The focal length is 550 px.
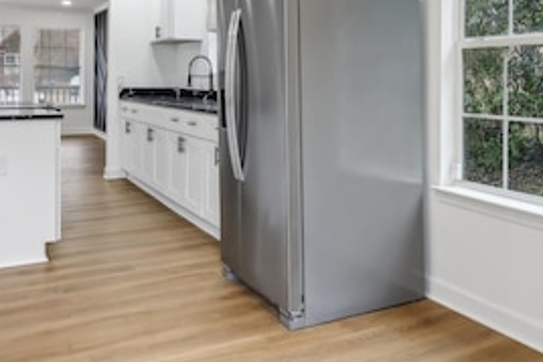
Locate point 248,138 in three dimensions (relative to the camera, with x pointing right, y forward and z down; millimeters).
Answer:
(-127, 3116, -257)

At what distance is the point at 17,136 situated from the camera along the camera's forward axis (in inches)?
144

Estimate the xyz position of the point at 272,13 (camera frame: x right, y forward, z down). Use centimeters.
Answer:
(1, 273, -87)

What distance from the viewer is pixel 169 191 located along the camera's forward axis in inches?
204

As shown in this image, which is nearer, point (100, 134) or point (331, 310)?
point (331, 310)

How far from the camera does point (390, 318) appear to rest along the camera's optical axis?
9.90ft

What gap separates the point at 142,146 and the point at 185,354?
11.8 ft

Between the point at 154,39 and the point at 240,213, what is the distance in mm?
4013

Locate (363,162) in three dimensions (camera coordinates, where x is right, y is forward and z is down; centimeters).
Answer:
(49, 296, -11)

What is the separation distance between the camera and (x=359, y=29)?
2.84 meters

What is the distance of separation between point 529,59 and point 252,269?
1.84m

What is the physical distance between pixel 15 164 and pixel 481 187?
2.89 m

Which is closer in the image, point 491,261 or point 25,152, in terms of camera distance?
point 491,261

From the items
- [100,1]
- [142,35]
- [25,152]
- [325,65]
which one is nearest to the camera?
[325,65]

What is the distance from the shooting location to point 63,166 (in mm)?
7680

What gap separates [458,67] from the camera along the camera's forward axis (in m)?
2.97

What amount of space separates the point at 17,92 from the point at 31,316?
29.6ft

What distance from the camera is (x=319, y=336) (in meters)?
2.81

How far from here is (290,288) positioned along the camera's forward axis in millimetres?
2866

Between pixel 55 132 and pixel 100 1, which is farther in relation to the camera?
pixel 100 1

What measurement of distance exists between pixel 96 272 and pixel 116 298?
0.50m

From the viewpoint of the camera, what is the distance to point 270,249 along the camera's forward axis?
3.00 m

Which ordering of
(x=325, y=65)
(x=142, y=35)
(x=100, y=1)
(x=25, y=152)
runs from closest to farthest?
(x=325, y=65) < (x=25, y=152) < (x=142, y=35) < (x=100, y=1)
